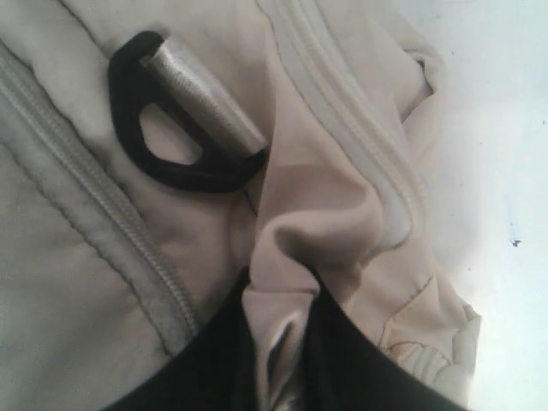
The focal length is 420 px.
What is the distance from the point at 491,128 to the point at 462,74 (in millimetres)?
26

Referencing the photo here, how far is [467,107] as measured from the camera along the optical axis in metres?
0.181

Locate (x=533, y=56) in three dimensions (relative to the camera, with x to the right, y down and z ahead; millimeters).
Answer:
(105, -52, 172)

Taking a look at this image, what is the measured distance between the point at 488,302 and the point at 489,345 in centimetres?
2.1

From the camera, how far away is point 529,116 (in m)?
0.176

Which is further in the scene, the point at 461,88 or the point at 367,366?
the point at 461,88

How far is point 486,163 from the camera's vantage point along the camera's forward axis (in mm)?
184

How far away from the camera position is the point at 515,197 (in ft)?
0.600

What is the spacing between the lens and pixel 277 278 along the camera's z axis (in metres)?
0.105

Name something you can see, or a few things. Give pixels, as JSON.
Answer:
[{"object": "black D-ring", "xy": [127, 103]}]

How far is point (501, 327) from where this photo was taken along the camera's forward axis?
195 mm

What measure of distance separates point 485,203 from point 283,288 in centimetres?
12.5

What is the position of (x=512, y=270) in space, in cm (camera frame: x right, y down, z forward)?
(10.6, 3.7, 18.8)

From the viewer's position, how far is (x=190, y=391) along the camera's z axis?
0.063 metres

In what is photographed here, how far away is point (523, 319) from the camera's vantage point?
0.191 meters

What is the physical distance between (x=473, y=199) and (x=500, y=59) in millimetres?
60

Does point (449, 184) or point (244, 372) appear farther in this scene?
point (449, 184)

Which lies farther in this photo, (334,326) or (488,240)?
(488,240)
